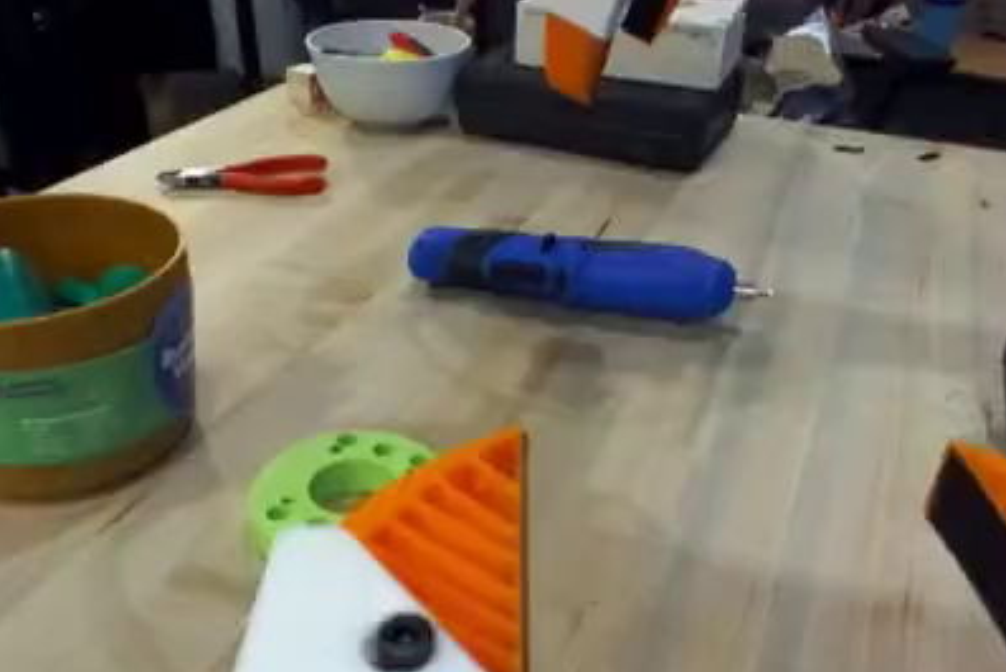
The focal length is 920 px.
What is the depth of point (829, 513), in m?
0.437
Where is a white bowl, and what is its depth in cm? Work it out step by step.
Position in the image: (386, 67)
Endpoints: (315, 73), (454, 73)
Apparent size = 454 − 315 = 139 px
Real size ≈ 12.4 cm
Distance = focal length × real size / apparent size = 920 × 12.4 / 139 = 82.1 cm
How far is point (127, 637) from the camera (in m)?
0.362
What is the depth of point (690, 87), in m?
0.793
